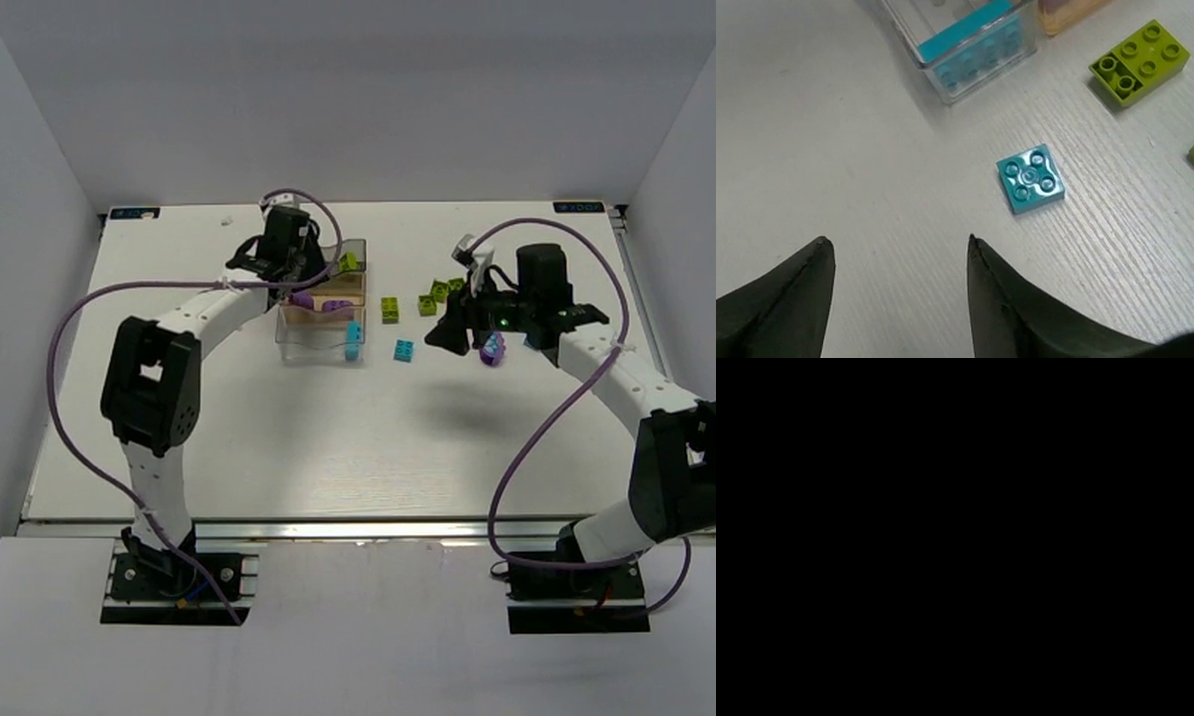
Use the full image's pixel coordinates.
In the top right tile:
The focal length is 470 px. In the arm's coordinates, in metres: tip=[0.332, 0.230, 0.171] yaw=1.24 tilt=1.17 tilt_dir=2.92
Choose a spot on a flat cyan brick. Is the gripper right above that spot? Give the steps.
Flat cyan brick: at (1032, 179)
Spot straight below the gripper: (972, 287)
Offset right in the picture ≈ 0.040 m
Offset up in the picture ≈ 0.061 m
Picture right, in the arm's axes = (cos(yaw), sin(yaw)) = (cos(1.24), sin(1.24)) = (0.325, 0.946)
Picture up, in the arm's axes = (-sin(yaw), cos(yaw)) = (-0.946, 0.325)
Move = offset right · picture right + offset up · picture up = 0.040 · (0.325, 0.946) + 0.061 · (-0.946, 0.325) = (-0.045, 0.058) m
Goal = tip + move = (0.332, 0.230) + (-0.045, 0.058) = (0.287, 0.288) m
Length of the move = √((-0.045)² + 0.058²) = 0.073 m
Lined up (within 0.02 m)? 0.073 ≥ 0.02, so no
